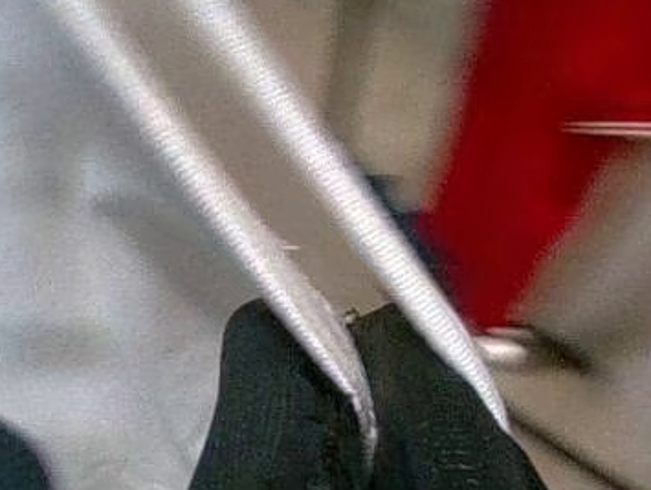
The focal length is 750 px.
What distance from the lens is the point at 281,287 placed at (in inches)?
2.90

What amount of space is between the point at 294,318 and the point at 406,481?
0.062 feet

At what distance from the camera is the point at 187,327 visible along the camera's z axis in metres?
0.11

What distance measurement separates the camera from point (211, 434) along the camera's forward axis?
67 mm

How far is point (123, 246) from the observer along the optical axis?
112 millimetres

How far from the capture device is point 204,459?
6.5 cm

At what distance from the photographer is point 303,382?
69mm

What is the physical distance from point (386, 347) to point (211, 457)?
0.02 metres

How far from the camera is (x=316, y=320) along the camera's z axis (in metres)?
0.07

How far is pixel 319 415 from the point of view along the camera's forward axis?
0.07 metres

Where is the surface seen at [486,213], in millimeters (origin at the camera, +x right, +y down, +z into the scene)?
(169, -32, 789)

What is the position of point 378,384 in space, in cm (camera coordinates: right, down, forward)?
(0.5, 1.4, 7.2)

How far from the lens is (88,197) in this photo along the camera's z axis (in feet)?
0.37

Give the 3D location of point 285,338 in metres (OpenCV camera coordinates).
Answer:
(-0.004, 0.009, 0.074)
